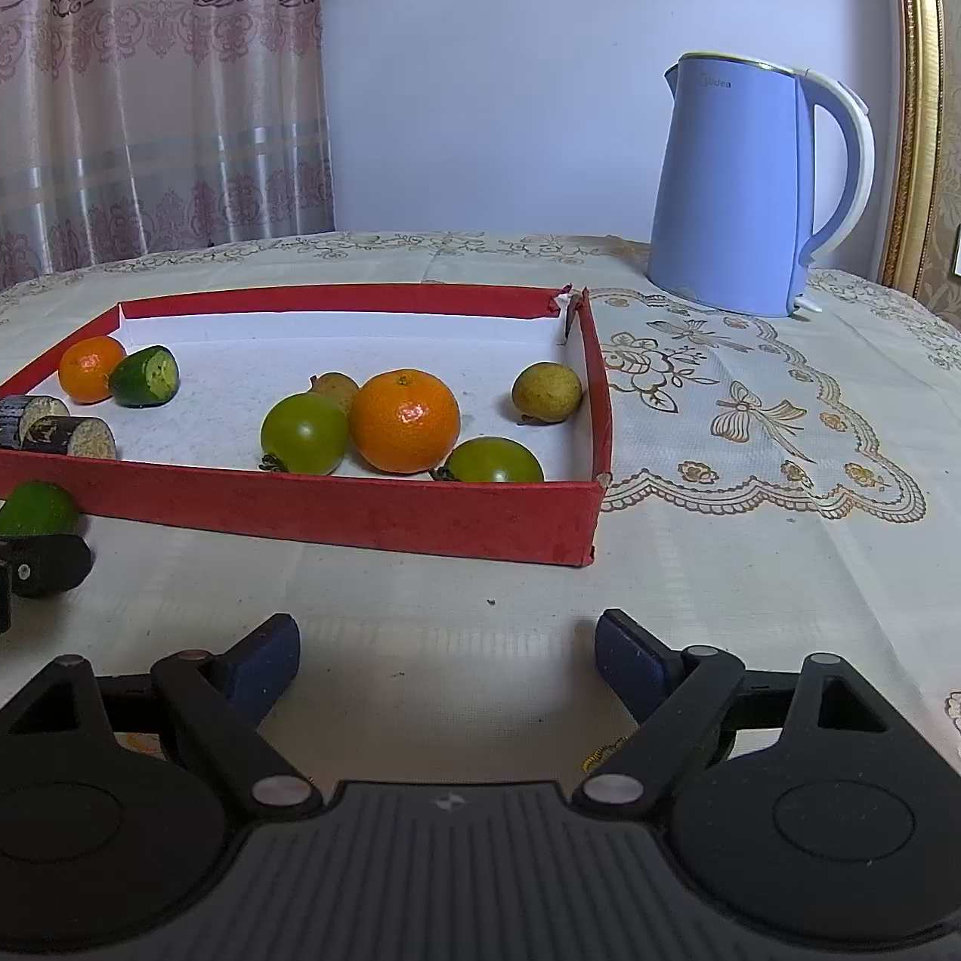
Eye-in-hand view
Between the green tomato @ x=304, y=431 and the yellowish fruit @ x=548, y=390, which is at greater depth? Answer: the yellowish fruit
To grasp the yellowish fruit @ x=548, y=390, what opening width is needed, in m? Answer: about 0.031 m
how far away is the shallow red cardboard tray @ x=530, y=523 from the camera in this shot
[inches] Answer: about 6.8 in
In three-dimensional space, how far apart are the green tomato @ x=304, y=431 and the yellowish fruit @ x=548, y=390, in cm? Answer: about 10.3 cm
